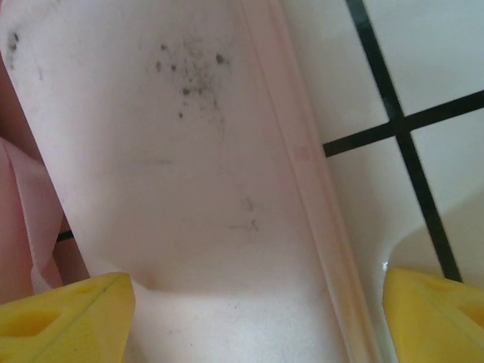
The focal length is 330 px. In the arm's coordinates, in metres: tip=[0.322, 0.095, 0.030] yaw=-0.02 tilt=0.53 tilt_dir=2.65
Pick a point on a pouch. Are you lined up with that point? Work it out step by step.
Pouch: at (175, 154)
Going straight down, the gripper lands at: (257, 288)
Error right in the image ~ -0.021 m
Error up in the image ~ 0.039 m
Image right, in the arm's axes = (cos(yaw), sin(yaw)) = (cos(-0.02), sin(-0.02)) = (1.000, -0.020)
Image up, in the arm's axes = (-sin(yaw), cos(yaw)) = (0.020, 1.000)
Move = error right * image right + error up * image up = -0.021 * (1.000, -0.020) + 0.039 * (0.020, 1.000) = (-0.020, 0.039) m
New position = tip + move = (0.322, 0.095) + (-0.020, 0.039) = (0.302, 0.134) m
Length of the move = sqrt((-0.020)**2 + 0.039**2) = 0.044 m
Lined up (within 0.02 m)? 0.044 >= 0.02, so no
